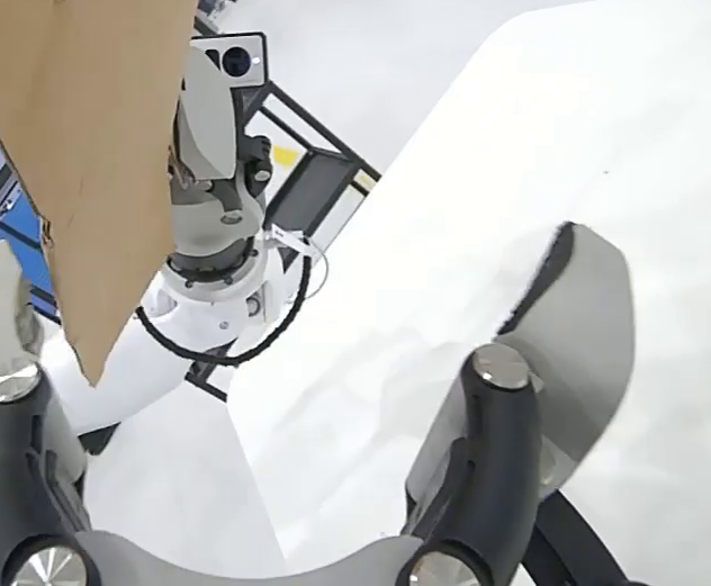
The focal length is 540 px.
In camera coordinates, point (277, 367) has a depth of 26in.
Of point (623, 458) and point (474, 315), the one with the larger depth is point (474, 315).
The range from the camera to point (536, 205) is 19in.
Taking depth into account, point (277, 367) and point (474, 315) are 11in apart.
The estimated distance from point (536, 205) to point (141, 562) is 18in.
The nearer to the camera, of point (546, 135) and point (141, 562), is point (141, 562).
